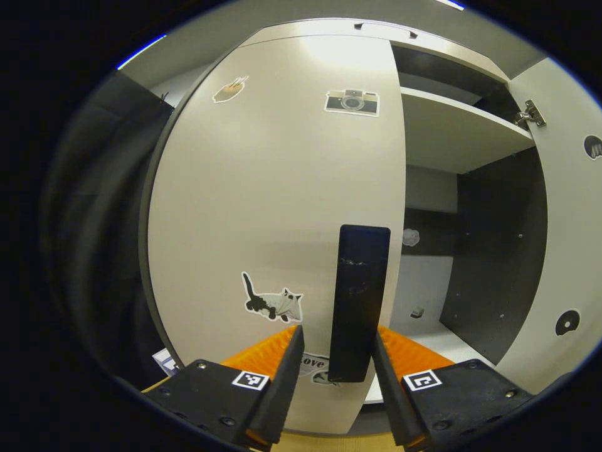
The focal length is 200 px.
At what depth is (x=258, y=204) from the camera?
161mm

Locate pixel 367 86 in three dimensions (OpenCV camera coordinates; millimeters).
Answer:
(58, -161, 149)

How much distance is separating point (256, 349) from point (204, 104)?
0.28 metres

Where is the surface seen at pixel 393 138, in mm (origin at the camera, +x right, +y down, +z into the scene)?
(75, -87, 143)

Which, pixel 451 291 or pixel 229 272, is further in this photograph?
pixel 451 291

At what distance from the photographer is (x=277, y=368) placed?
0.286 feet

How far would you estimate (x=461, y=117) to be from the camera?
16.1 centimetres

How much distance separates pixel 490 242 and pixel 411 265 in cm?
20.9

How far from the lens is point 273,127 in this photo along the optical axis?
6.34 inches

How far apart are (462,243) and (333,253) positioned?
410mm

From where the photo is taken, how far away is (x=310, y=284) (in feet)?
0.50

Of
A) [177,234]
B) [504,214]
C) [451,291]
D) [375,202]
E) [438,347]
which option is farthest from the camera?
[451,291]

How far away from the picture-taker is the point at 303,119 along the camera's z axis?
0.515 ft

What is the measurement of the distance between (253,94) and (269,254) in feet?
0.61

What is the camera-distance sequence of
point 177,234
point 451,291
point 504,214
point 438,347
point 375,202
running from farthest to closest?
point 451,291
point 438,347
point 504,214
point 177,234
point 375,202

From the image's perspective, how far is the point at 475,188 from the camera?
1.017 feet

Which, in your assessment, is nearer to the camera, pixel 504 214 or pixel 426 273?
pixel 504 214

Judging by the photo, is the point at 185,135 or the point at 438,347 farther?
the point at 438,347

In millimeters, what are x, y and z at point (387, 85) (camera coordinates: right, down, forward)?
(80, -168, 145)

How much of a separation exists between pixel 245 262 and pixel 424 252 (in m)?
0.43

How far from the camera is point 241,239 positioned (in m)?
0.16

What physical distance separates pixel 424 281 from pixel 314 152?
0.45 m

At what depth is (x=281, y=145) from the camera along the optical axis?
6.26 inches
